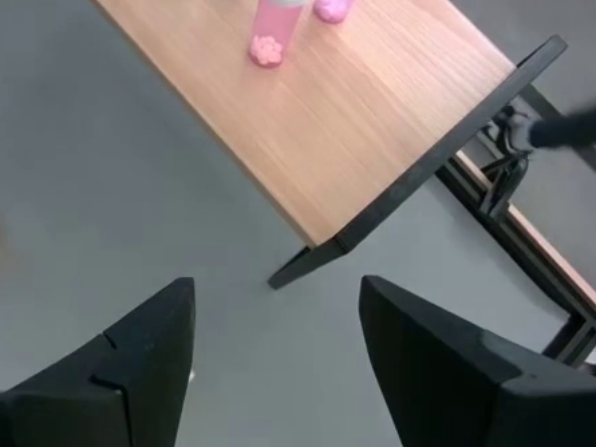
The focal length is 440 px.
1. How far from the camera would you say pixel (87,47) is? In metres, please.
0.408
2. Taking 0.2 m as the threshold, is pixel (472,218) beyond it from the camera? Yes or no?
yes
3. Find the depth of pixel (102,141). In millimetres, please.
388
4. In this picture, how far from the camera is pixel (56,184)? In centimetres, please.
36.9
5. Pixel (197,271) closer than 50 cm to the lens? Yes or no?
yes
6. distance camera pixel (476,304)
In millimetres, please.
434
